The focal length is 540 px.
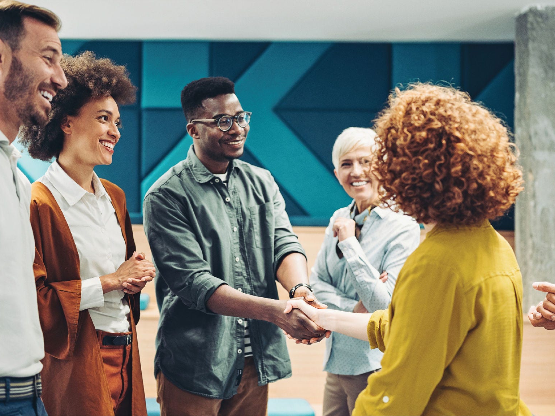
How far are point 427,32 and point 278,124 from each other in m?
1.48

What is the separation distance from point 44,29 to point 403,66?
3878 mm

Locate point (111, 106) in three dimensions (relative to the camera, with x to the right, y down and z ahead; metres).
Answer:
(-0.62, -0.38, 2.03)

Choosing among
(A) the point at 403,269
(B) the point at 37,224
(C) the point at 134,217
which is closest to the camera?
(A) the point at 403,269

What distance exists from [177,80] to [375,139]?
149 inches

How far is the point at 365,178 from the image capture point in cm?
240

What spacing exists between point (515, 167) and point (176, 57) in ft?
13.1

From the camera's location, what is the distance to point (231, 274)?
211cm

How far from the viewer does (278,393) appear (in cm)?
381

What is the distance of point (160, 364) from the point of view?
6.93ft

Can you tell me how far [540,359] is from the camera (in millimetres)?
3662

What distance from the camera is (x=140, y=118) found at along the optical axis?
190 inches

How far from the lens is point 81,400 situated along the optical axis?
5.70ft

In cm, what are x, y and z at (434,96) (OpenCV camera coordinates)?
(36, -25, 122)

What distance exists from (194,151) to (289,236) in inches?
21.1

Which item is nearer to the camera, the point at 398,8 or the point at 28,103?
the point at 28,103

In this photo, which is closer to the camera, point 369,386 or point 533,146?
point 369,386

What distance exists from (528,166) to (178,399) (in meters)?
3.25

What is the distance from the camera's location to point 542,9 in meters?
4.06

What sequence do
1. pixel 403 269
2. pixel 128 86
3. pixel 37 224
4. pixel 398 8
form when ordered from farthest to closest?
pixel 398 8 → pixel 128 86 → pixel 37 224 → pixel 403 269

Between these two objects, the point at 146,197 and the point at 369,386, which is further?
the point at 146,197

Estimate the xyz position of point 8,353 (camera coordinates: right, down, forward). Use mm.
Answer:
(-603, 327, 1230)

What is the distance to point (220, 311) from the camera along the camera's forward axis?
1.97 metres
